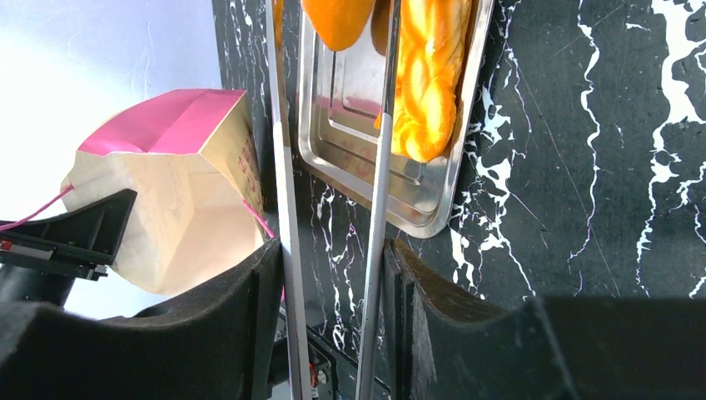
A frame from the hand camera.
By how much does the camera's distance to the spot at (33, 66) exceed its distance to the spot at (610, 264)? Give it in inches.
Seen from the camera, the spot at (33, 66) lies further off than the spot at (610, 264) by about 15.1 in.

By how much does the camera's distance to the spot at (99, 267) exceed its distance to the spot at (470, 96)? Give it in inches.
Seen from the camera, the spot at (99, 267) lies further off than the spot at (470, 96) by about 4.1 in.

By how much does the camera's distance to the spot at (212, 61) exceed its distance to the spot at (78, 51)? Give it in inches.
Seen from the camera, the spot at (212, 61) lies further off than the spot at (78, 51) by about 4.5 in.

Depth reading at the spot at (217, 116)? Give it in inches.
The distance between the lens and the spot at (217, 116) is 15.7 in.

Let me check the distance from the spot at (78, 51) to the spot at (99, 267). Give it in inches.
The spot at (78, 51) and the spot at (99, 267) sit about 18.7 in from each other.

